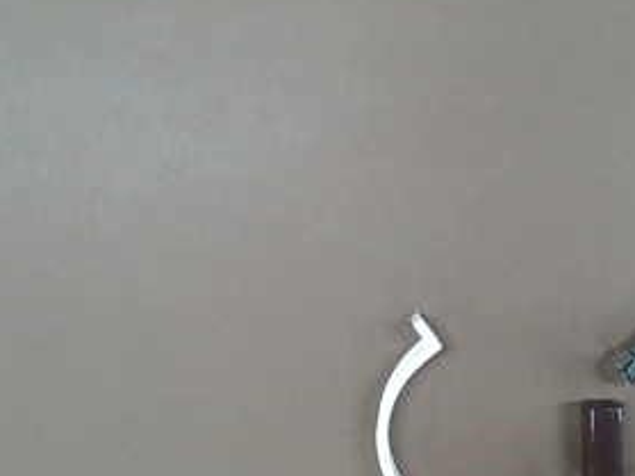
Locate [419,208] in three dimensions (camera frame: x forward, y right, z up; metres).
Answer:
(0.622, 0.073, 0.020)

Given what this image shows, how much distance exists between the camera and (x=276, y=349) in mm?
636

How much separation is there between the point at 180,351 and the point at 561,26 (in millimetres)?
353

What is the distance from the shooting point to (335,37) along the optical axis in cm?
62.5

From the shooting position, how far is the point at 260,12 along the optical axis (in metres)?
0.630

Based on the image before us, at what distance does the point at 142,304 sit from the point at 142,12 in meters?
0.204

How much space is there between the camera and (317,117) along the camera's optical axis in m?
0.628

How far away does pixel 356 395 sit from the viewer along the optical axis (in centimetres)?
63.1

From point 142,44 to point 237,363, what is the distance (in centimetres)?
23.3

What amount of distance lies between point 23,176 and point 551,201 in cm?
37.4

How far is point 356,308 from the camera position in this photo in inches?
24.77

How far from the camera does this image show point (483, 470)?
0.622 meters

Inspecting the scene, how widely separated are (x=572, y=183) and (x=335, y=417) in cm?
23.7

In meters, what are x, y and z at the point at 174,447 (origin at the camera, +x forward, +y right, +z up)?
(0.646, -0.104, -0.153)

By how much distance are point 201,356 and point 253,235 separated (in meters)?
0.095

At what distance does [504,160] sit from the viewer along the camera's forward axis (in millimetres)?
615

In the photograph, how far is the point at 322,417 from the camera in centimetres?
63.4

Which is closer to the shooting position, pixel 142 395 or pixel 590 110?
pixel 590 110

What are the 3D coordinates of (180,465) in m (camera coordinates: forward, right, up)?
(0.646, -0.099, -0.167)
